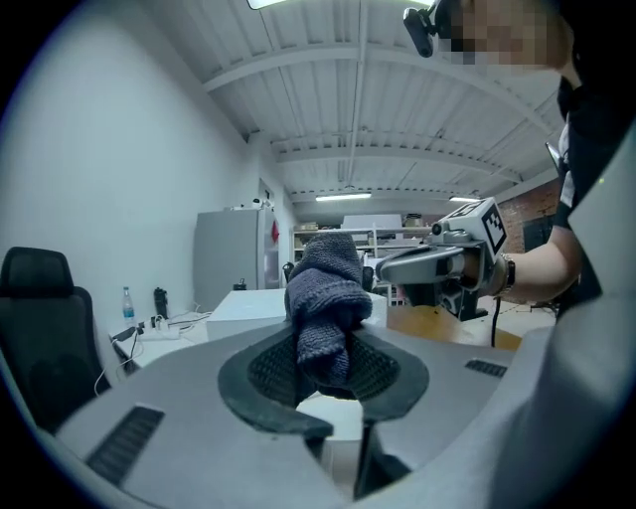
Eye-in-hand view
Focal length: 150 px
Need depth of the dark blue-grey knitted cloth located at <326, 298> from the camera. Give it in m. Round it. Estimated at 0.08 m.
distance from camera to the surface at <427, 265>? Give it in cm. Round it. It's 14 cm away.
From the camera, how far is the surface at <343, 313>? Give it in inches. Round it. 3 in or so.
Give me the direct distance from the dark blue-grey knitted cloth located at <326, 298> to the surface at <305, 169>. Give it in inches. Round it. Close to 123 in.
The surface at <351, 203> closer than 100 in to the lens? No.
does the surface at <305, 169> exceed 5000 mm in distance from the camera No.
